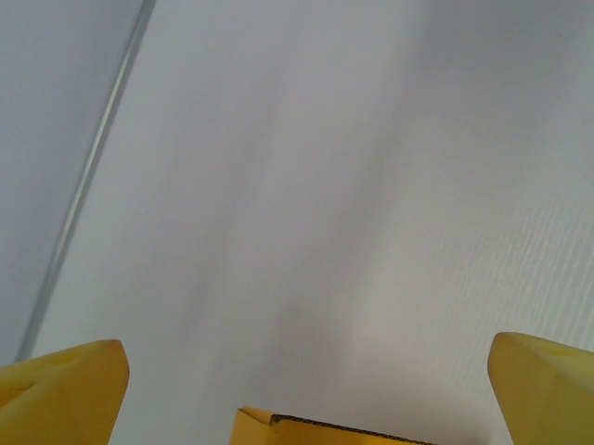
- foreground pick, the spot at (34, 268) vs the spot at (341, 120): The spot at (341, 120).
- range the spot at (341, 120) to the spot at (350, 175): 0.047 m.
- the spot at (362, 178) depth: 0.279 m.
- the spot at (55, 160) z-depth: 0.413 m.
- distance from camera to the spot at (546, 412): 0.073 m.
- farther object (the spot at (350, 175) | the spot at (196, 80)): The spot at (196, 80).
